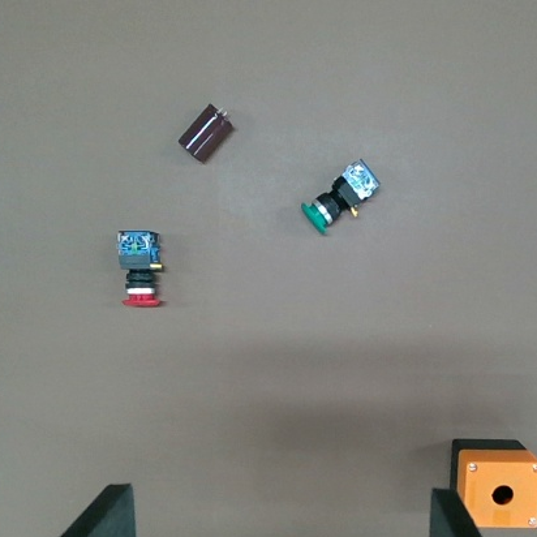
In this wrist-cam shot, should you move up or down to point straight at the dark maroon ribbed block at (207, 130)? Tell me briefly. Up, in the image.
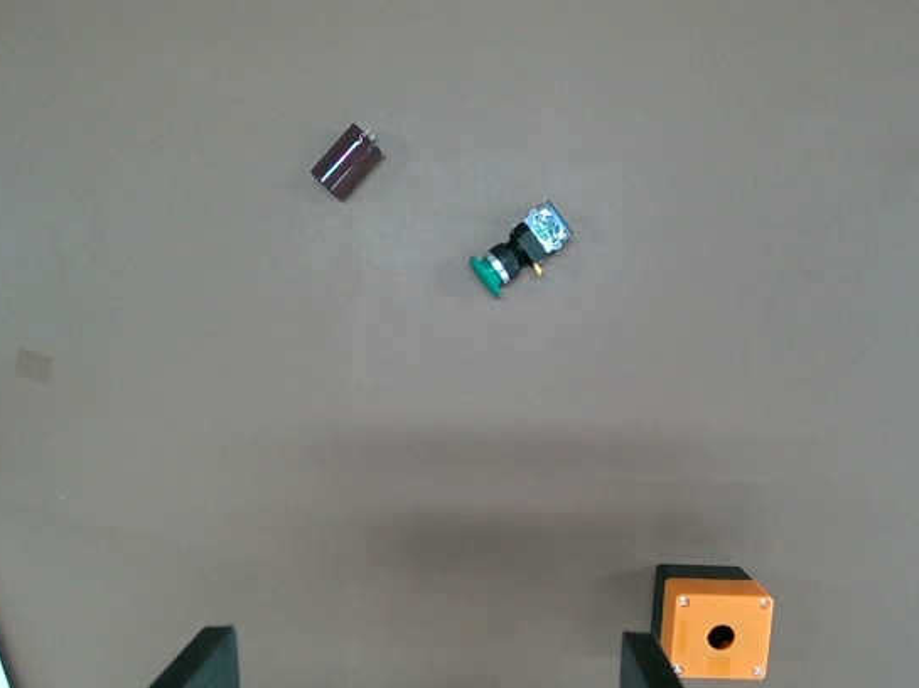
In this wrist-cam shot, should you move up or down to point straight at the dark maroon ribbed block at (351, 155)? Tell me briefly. Up, in the image.
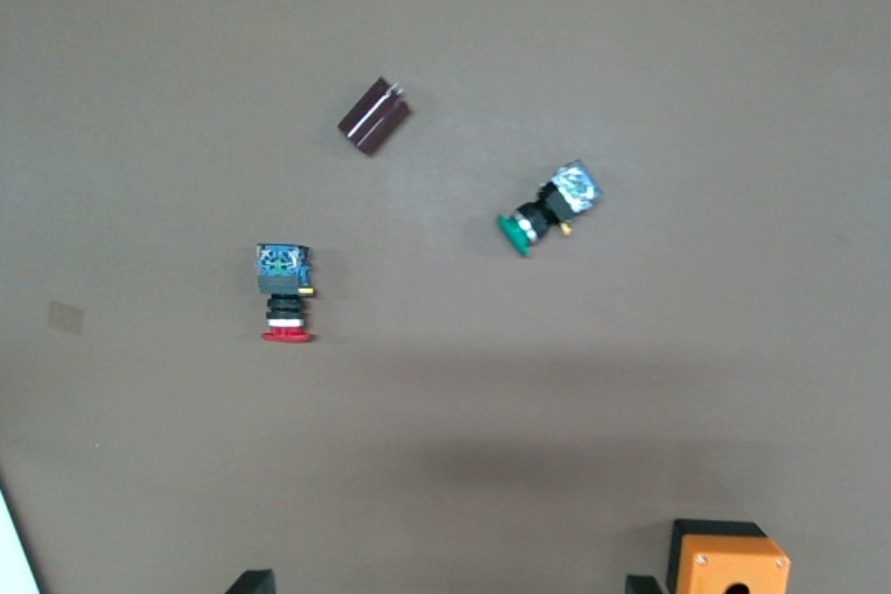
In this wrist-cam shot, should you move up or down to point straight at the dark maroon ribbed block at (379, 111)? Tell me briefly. Up, in the image.
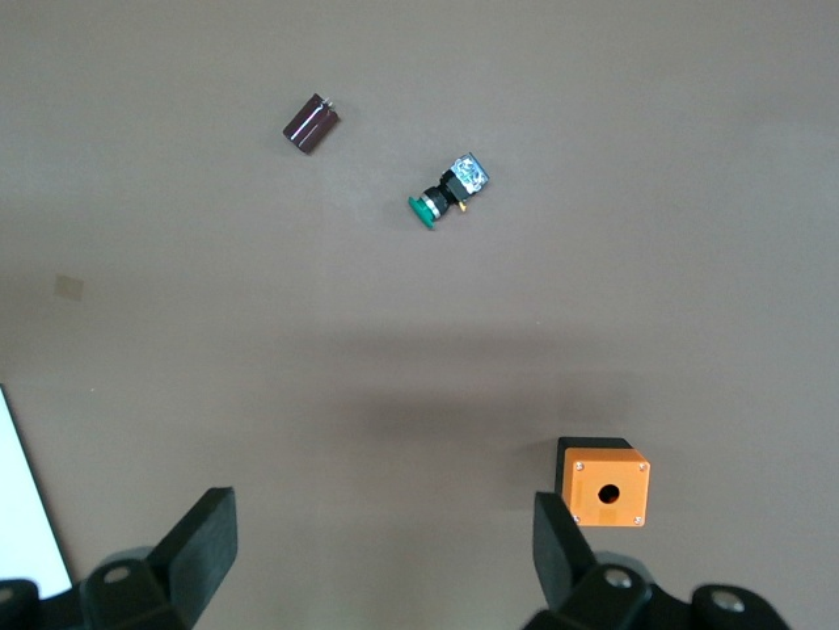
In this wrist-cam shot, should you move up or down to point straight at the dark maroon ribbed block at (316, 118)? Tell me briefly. Up, in the image.
